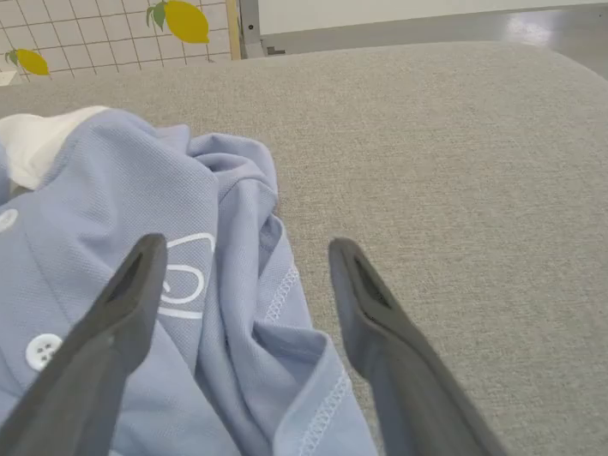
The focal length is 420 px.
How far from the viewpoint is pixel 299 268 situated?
216mm

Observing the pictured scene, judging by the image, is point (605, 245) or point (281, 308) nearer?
point (281, 308)

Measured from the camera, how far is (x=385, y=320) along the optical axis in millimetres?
83

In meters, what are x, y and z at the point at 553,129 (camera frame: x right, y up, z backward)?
(0.169, 0.068, -0.314)

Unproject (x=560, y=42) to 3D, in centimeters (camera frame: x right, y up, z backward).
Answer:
(64.9, 47.6, -115.5)

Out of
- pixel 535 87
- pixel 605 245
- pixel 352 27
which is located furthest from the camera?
pixel 352 27

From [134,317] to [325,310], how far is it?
13.7 cm

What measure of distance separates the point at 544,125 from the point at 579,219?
0.088 metres

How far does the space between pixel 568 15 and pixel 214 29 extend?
1.024 metres

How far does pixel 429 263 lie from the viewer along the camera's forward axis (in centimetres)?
22.7

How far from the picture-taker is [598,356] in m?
0.217

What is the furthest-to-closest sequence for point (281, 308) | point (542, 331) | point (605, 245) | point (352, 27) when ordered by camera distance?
1. point (352, 27)
2. point (605, 245)
3. point (542, 331)
4. point (281, 308)

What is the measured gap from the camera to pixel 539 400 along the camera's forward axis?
0.662ft

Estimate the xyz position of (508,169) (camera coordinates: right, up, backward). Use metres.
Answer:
(0.124, 0.037, -0.281)

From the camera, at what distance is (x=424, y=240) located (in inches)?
9.29

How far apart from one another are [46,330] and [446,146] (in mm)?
256

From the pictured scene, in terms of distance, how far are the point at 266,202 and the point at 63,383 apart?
0.509 ft

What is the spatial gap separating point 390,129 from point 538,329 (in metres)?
0.152

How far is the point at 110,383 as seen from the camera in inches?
2.67

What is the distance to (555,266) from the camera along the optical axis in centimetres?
23.9

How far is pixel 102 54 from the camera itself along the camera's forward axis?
0.809 m

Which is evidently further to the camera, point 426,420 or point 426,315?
point 426,315
